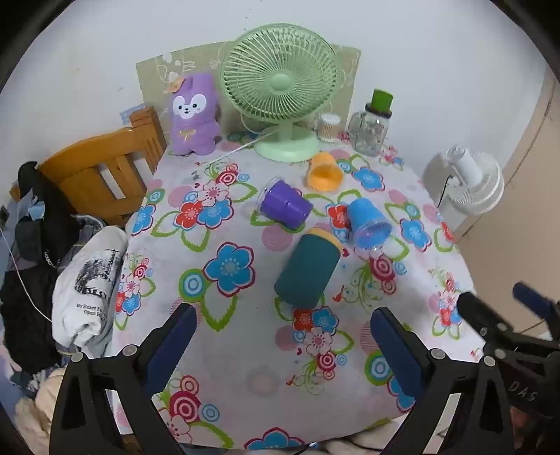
Operator: What's the depth to the flowered tablecloth near (245, 350)? Report lengths in inches.
Robot: 10.8 in.
Operator: Depth reading at the green lid near (382, 101)? Report lengths in inches.
Robot: 15.8 in.
Operator: 40 in — is the purple plush toy near (194, 116) closer than that to the camera? True or false?
Robot: True.
Operator: Distance from camera: which is greater, the orange cup near (324, 172) or the green table fan near (280, 88)?
Robot: The orange cup.
Operator: Tell me the distance from the camera to the blue cup near (369, 222). Report lengths in inches.
Robot: 12.3 in.
Operator: Verify: the purple cup near (285, 207) has smaller depth from the camera than the cotton-swab tub near (329, 128). True or false?
Robot: True.
Operator: I want to know how far the blue cup near (369, 222) is from the spot at pixel (402, 228). Report lengths in inches.
Robot: 5.7 in.
Operator: What's the depth of the spot at pixel (101, 192) in this frame? Report lengths in inches.
Robot: 23.8 in.
